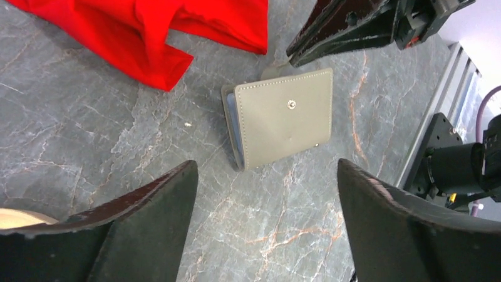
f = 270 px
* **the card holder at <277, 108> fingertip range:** 9.0 cm
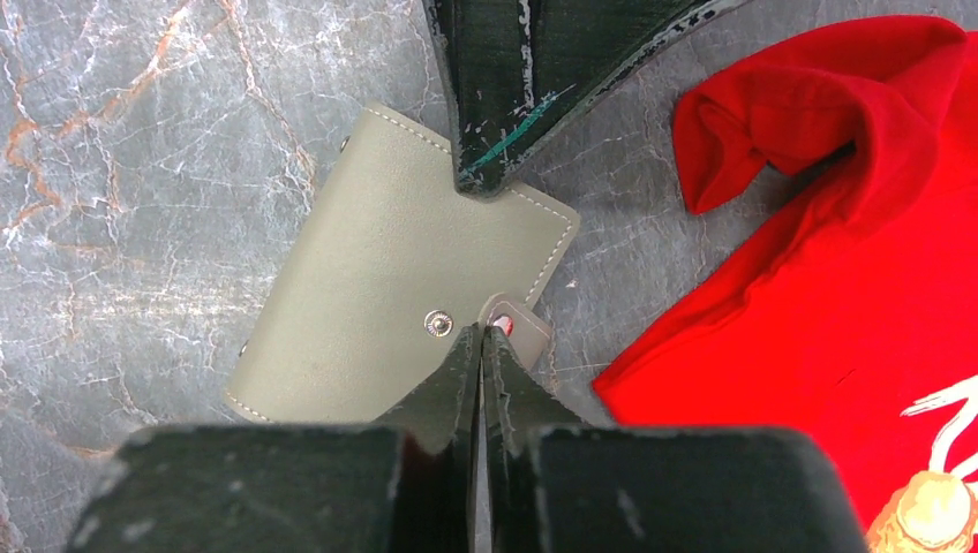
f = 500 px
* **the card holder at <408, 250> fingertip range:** 3.4 cm
